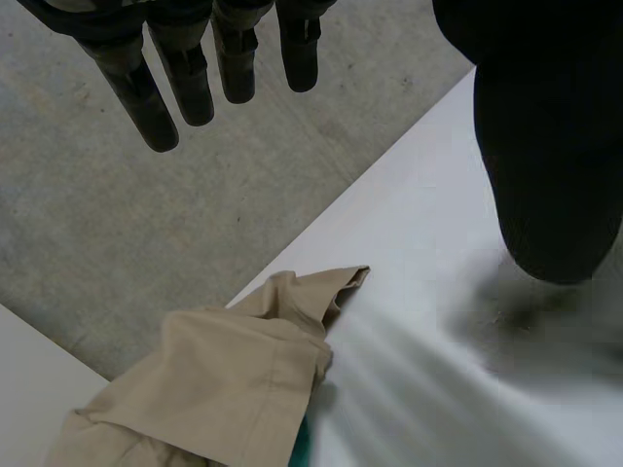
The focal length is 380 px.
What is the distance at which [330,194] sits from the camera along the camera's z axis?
739mm

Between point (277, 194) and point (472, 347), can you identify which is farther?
point (277, 194)

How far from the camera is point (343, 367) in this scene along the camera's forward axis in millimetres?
345

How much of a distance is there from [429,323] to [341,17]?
600 millimetres

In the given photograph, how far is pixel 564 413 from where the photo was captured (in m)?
0.206

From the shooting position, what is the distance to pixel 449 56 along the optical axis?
768 mm

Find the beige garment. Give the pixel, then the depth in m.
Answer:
(224, 388), 0.290 m

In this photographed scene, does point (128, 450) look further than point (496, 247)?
No

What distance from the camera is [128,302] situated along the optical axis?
0.659 meters

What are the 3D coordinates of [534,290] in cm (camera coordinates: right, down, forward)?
(16.1, 3.9, 27.4)

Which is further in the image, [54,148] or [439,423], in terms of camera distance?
[54,148]

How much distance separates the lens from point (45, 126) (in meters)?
0.578

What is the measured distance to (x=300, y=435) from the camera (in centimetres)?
31.4

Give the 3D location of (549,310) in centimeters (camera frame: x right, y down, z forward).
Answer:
(16.0, 5.0, 25.6)

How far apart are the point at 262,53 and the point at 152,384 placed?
22.46 inches

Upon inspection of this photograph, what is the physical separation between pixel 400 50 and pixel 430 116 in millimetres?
141

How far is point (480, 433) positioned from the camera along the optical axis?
0.741 ft

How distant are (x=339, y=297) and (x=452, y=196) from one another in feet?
0.577
